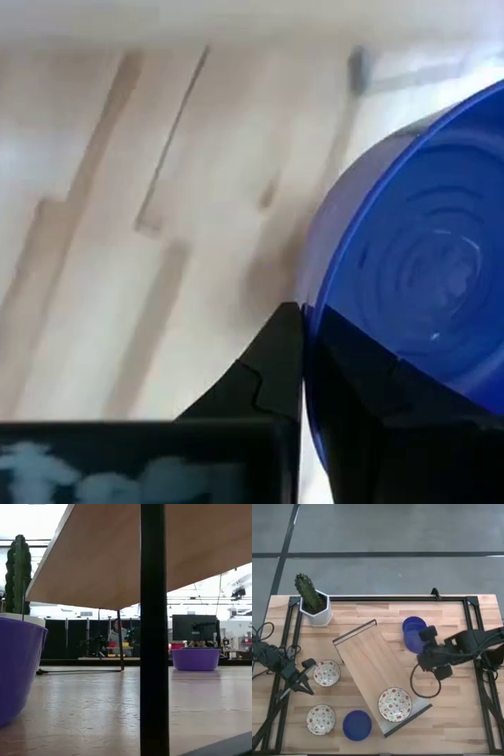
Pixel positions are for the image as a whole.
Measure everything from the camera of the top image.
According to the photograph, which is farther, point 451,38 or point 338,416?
point 451,38

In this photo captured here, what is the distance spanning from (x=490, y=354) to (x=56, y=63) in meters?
0.27

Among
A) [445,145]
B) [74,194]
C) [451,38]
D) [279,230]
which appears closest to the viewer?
[445,145]

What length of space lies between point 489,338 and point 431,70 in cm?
31.2

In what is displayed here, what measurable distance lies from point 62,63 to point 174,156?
0.268 feet

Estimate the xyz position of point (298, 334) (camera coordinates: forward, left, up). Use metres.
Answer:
(0.087, -0.009, -0.016)

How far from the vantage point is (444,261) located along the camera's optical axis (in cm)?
14.8

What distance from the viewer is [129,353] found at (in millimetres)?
301

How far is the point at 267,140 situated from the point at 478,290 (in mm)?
210

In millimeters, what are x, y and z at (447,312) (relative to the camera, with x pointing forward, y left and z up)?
(153, -68, -21)

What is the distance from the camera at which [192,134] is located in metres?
0.30

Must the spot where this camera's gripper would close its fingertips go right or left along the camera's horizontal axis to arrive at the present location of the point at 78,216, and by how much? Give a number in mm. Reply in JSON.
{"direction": "left", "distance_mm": 119}

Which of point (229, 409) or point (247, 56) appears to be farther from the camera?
point (247, 56)

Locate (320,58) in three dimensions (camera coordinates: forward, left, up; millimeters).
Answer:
(339, -52, 146)

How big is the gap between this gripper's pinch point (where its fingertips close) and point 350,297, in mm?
35

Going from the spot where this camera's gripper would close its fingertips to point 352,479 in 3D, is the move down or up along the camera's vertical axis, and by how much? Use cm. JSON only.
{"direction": "down", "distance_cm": 1.7}

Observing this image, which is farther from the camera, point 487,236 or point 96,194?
point 96,194

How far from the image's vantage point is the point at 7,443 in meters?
0.04

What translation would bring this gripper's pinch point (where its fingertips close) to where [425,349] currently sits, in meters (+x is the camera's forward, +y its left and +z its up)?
(0.045, -0.045, -0.015)

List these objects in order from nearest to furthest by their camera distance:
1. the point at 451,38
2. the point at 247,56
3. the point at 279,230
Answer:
1. the point at 247,56
2. the point at 279,230
3. the point at 451,38

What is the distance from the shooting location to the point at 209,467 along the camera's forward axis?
1.36 inches

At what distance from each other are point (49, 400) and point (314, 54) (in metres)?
0.30

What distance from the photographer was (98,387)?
294 mm

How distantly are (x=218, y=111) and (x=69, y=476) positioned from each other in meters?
0.30

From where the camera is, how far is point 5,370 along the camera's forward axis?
0.883 ft

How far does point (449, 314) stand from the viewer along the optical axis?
0.505 feet

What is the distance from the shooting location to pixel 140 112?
28.6 centimetres
